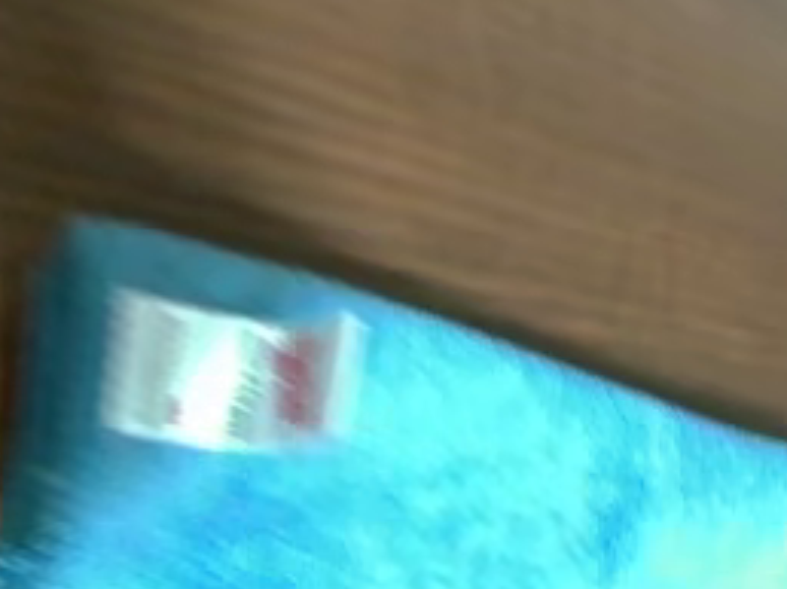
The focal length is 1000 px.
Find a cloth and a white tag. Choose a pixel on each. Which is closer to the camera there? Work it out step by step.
Cloth: pixel (553, 550), depth ≈ 22.1 cm
White tag: pixel (221, 383), depth ≈ 16.0 cm
Depths: 16.0 < 22.1
Closer to the camera: white tag
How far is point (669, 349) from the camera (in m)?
0.282
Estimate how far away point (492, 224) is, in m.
0.238
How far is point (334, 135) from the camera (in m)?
0.208
